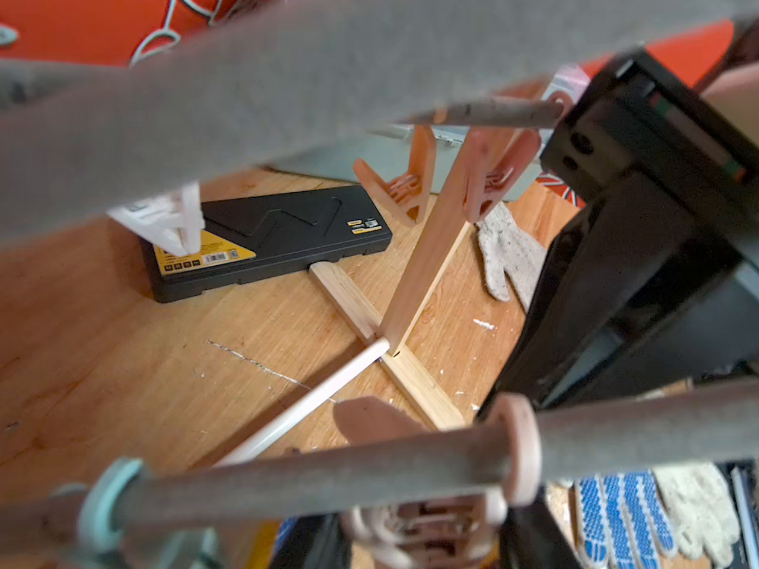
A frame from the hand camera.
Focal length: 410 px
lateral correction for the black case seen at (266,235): Left
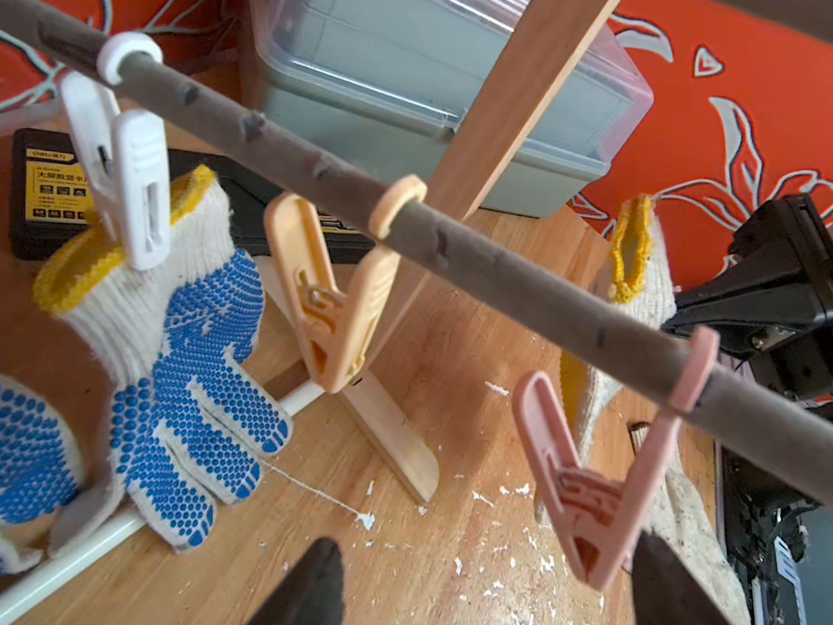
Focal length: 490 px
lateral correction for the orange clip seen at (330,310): Left
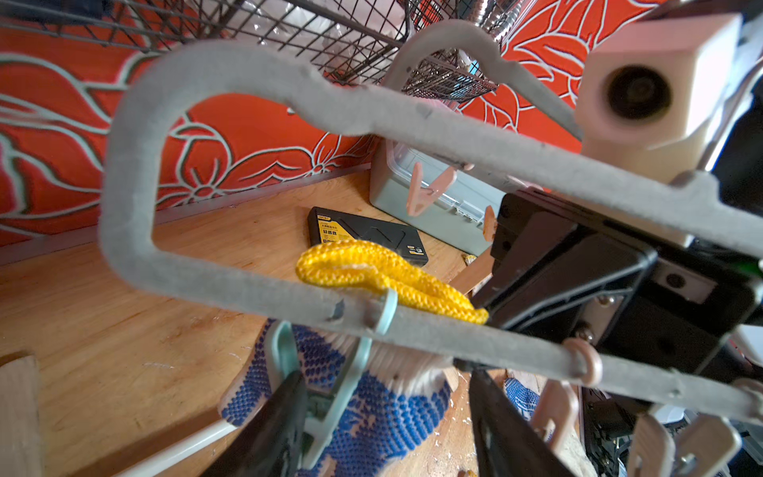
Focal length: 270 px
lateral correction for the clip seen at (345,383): Left
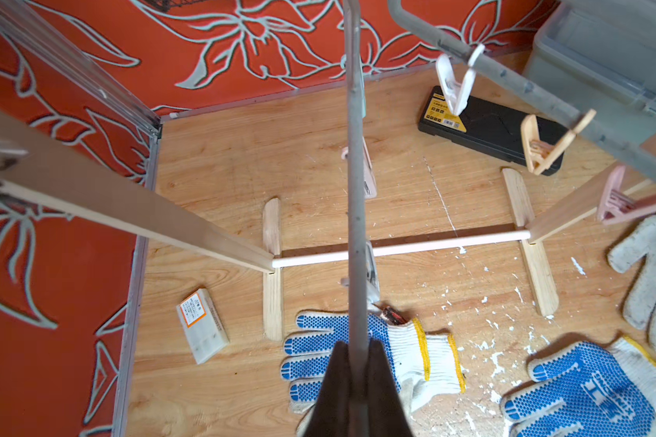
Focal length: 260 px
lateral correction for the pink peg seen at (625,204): Right
